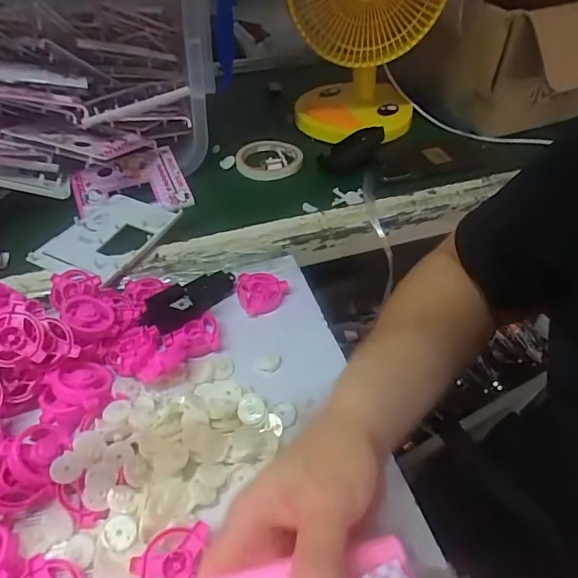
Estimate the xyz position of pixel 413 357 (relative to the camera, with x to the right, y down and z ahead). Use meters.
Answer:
(0.083, 0.046, 0.315)

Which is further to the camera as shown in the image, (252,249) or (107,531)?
(252,249)

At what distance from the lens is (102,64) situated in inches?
28.24

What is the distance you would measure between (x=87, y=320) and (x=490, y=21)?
2.021 ft

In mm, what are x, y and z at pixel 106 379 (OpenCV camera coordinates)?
(-166, 82, 429)

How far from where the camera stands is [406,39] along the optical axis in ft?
2.157

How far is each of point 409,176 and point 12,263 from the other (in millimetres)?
522

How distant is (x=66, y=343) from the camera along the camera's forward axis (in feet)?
1.389

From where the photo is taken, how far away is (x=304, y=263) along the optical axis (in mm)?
593

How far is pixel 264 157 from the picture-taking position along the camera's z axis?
28.64 inches

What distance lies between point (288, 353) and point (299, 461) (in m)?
0.222

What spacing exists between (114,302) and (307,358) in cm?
20.8

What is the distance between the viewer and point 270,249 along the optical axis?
561 millimetres

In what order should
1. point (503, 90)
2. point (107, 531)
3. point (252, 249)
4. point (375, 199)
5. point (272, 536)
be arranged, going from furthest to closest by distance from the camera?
point (503, 90)
point (375, 199)
point (252, 249)
point (107, 531)
point (272, 536)

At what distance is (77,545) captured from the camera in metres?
0.341

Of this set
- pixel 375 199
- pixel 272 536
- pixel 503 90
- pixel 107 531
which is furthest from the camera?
pixel 503 90

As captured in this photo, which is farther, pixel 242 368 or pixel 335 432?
pixel 242 368

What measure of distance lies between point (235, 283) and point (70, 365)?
0.594 feet

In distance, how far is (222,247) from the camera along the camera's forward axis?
21.80 inches

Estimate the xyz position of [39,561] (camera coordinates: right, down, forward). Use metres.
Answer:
(-0.175, 0.191, 0.330)

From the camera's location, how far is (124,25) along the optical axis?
69.4 cm

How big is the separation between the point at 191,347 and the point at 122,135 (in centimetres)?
36.2

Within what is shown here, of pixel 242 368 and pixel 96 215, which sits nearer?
pixel 242 368
